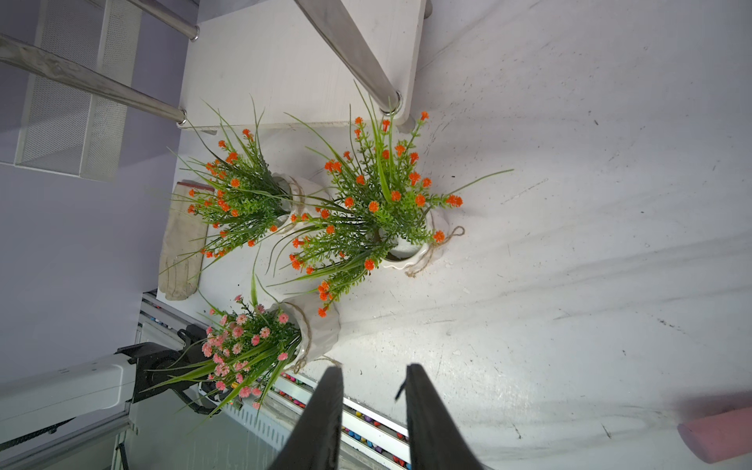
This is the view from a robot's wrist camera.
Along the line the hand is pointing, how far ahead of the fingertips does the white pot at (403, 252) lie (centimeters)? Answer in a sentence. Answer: For the fingertips to be even with the white pot at (403, 252), the arm must advance 20.4 cm.
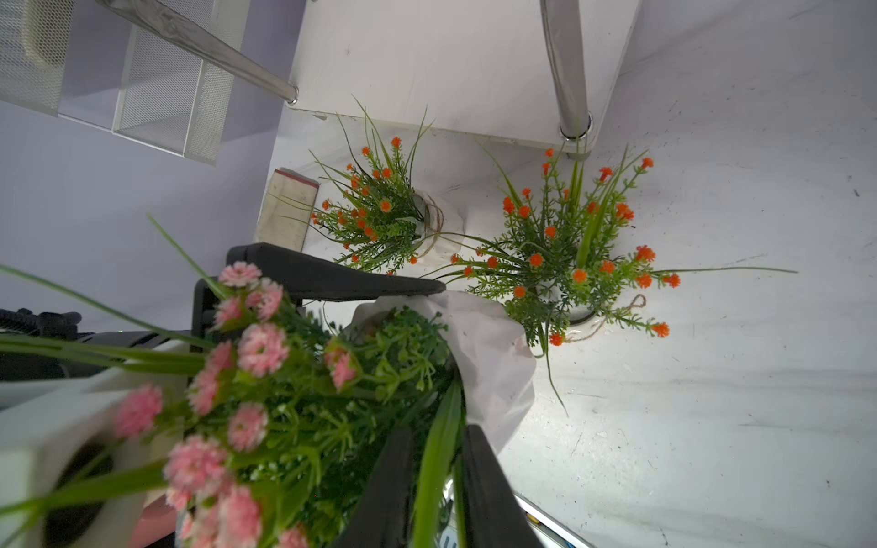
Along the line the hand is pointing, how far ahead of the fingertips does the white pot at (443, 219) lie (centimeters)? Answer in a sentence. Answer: For the fingertips to be even with the white pot at (443, 219), the arm must advance 29.2 cm.
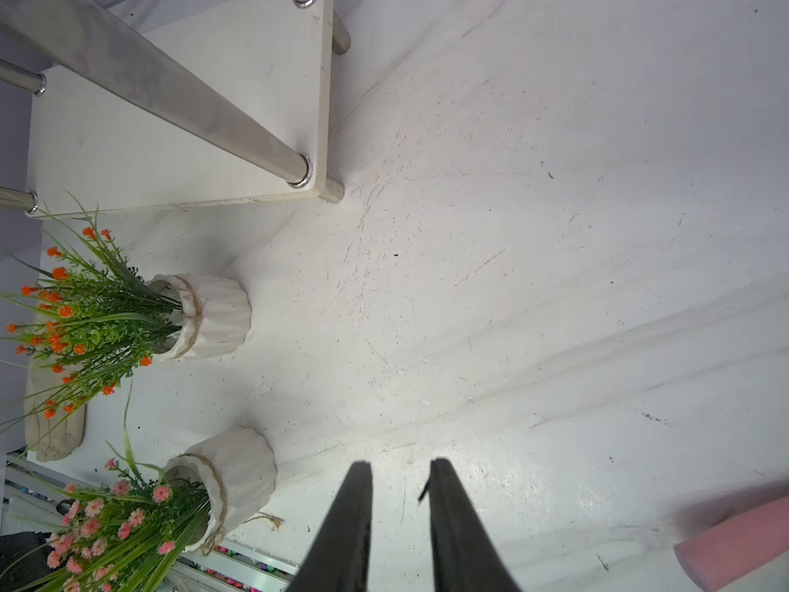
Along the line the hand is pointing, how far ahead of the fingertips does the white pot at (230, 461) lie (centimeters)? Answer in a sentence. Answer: For the fingertips to be even with the white pot at (230, 461), the arm must advance 16.6 cm.
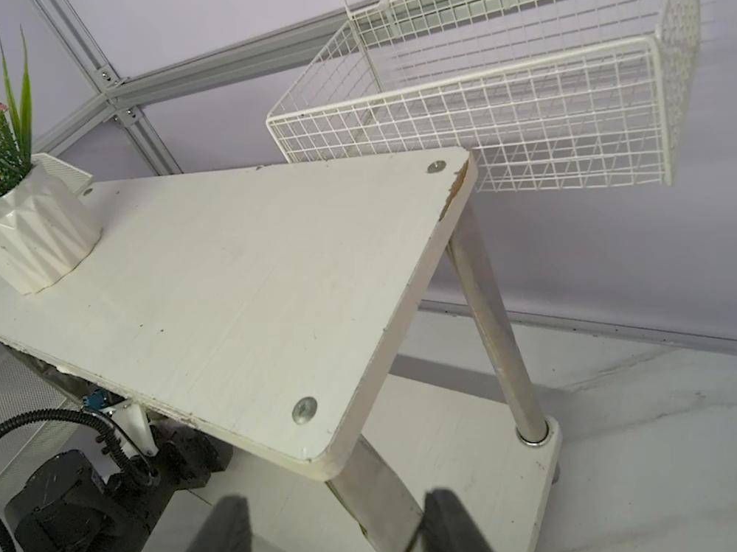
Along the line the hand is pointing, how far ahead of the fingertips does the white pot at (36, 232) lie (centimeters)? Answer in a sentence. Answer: For the fingertips to be even with the white pot at (36, 232), the arm must advance 31.5 cm.
